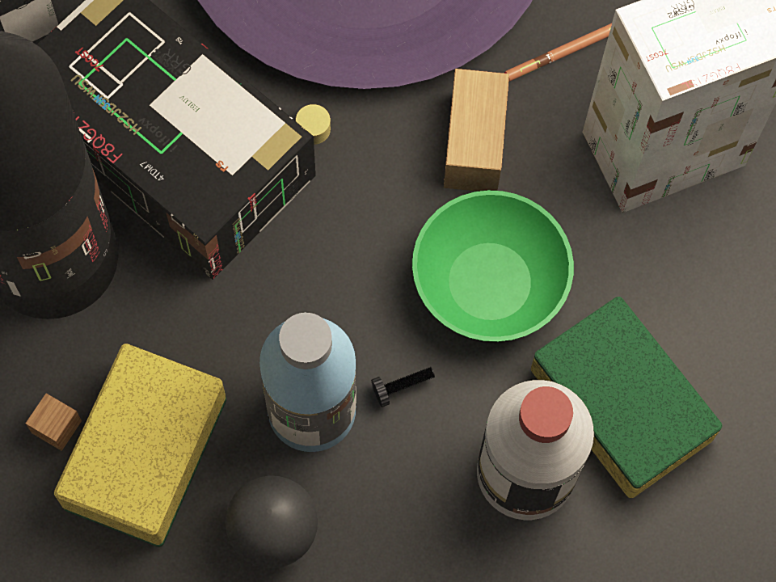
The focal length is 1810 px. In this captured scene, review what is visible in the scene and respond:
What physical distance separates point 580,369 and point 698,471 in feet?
0.334

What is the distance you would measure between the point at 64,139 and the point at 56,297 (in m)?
0.183

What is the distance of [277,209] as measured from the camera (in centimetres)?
120.9

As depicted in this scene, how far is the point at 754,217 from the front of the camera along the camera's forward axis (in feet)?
4.005

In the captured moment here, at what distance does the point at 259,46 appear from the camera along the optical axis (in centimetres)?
123.7

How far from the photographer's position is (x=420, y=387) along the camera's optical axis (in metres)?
1.176

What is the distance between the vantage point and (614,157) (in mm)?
1190

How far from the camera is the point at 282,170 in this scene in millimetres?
1162

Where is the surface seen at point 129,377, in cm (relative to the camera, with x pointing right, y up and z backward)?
(-16.2, -5.4, -113.5)

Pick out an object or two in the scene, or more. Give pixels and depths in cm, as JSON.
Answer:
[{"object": "sponge", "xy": [141, 444], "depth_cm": 112.0}, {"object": "bowl", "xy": [492, 266], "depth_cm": 120.2}]

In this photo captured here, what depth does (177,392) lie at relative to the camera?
113.2 cm

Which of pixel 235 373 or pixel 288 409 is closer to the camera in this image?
pixel 288 409

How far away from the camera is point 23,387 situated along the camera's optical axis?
1.172 metres

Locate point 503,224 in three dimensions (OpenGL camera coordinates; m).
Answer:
(0.077, 0.044, -1.202)

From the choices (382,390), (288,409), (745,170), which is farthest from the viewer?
(745,170)

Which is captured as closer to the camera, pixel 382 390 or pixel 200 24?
pixel 382 390

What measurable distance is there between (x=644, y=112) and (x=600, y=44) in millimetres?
178

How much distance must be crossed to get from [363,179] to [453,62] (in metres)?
0.101
